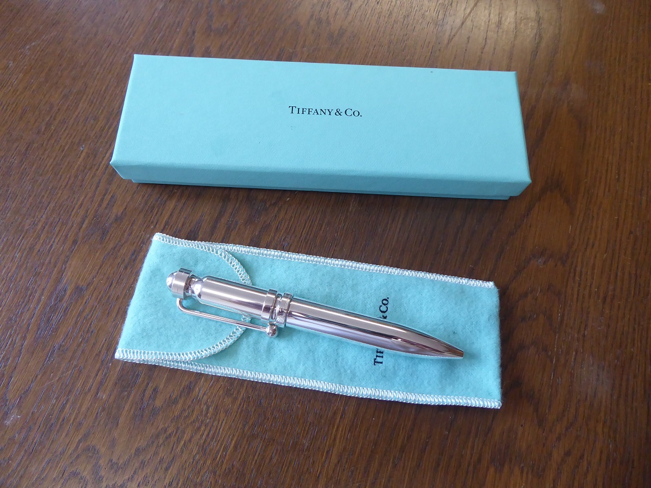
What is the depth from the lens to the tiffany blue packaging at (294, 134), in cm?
22.6
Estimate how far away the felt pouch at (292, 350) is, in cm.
20.3
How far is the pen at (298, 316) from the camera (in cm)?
19.3
